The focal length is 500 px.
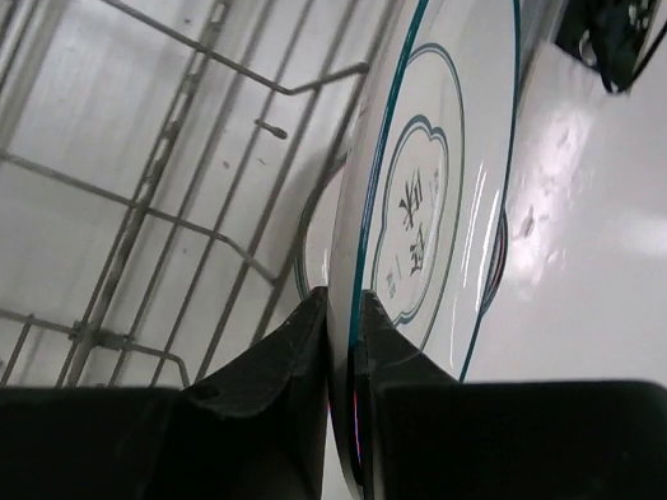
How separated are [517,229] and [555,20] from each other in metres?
0.20

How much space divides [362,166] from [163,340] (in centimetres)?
31.0

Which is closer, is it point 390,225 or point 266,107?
point 390,225

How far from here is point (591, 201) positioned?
513 mm

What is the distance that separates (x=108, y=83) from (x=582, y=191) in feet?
1.47

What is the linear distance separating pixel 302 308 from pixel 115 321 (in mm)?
284

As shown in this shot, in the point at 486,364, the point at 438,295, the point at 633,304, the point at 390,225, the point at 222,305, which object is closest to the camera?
the point at 390,225

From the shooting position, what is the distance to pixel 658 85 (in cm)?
52.5

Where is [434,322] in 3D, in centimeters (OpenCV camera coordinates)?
(4.8, 3.4, 23.4)

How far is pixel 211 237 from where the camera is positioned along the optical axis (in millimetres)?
379

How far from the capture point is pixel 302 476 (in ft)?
0.25

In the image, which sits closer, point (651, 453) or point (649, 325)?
point (651, 453)

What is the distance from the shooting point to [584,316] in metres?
0.54

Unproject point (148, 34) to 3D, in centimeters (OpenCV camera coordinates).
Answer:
(-12.6, -14.7, 34.4)

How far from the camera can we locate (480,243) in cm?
26.5

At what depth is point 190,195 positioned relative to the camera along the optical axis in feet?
1.21

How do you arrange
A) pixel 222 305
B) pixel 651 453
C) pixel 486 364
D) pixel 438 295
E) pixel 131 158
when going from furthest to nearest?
pixel 486 364
pixel 222 305
pixel 131 158
pixel 438 295
pixel 651 453

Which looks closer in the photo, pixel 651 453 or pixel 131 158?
pixel 651 453

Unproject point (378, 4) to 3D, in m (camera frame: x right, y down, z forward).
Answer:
(0.037, -0.199, 0.399)

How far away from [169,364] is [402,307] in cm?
24.6

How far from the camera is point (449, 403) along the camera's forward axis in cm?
3.3

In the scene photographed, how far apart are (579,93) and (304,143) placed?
0.30 metres

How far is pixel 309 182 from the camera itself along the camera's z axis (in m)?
0.40
